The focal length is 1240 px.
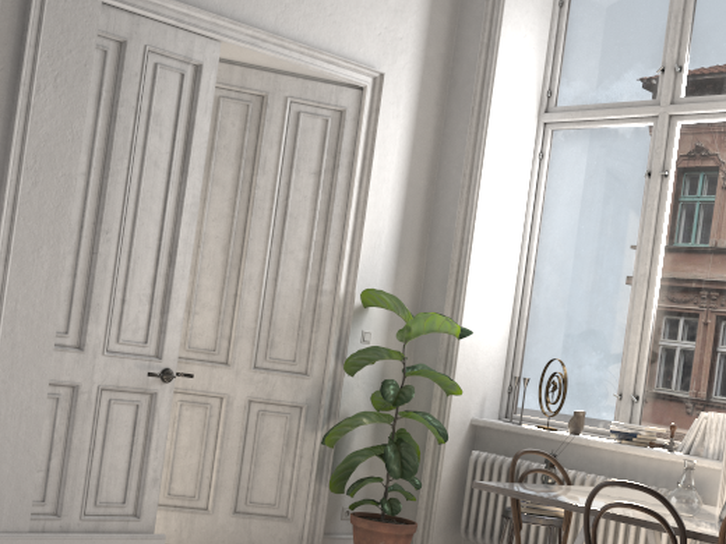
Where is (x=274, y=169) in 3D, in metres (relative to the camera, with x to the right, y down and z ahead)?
(-0.52, -0.60, 7.25)

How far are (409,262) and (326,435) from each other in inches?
49.9

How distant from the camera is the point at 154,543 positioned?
21.3 ft

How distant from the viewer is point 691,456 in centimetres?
665

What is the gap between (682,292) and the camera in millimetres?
7172

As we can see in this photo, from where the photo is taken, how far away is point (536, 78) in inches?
314

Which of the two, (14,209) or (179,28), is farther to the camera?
(179,28)

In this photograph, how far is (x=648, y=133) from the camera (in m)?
7.48

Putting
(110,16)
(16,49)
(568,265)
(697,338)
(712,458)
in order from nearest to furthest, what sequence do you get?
(16,49) → (110,16) → (712,458) → (697,338) → (568,265)

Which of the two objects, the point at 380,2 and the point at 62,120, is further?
the point at 380,2

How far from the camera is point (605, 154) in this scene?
767cm

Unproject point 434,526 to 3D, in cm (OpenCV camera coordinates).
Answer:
(43, 154, 753)

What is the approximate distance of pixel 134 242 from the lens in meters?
6.38

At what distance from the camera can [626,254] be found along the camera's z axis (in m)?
7.46

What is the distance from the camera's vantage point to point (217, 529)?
709 cm

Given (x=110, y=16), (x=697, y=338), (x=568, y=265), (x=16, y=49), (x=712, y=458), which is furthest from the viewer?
(x=568, y=265)

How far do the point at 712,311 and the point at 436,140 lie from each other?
200 centimetres

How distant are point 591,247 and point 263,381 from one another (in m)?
2.15

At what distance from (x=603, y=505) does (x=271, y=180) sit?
128 inches

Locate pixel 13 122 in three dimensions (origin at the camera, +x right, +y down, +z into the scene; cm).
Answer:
(-166, -72, 579)

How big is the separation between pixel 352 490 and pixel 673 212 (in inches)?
95.6

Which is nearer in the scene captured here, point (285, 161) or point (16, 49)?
point (16, 49)

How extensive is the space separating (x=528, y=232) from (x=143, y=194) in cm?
267
